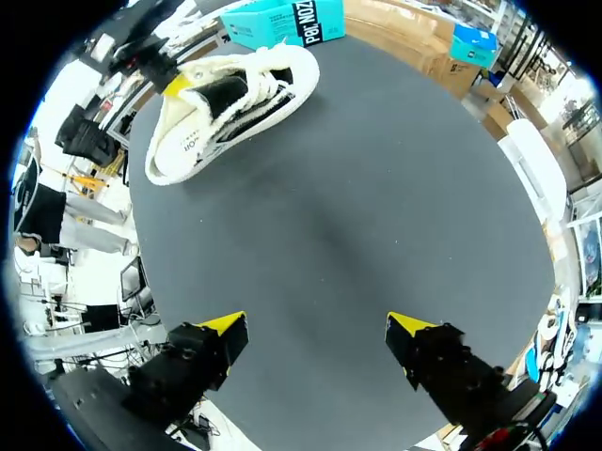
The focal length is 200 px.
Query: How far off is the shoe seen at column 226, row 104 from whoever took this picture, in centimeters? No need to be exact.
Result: ~15 cm
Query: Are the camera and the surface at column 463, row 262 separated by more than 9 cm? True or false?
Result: true
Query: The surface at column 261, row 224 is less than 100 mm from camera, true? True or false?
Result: false
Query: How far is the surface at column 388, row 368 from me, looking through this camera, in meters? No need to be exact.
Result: ~0.20 m
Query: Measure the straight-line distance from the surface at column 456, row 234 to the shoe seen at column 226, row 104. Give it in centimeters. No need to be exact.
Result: ~32 cm
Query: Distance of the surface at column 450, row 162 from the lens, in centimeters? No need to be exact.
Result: ~23 cm
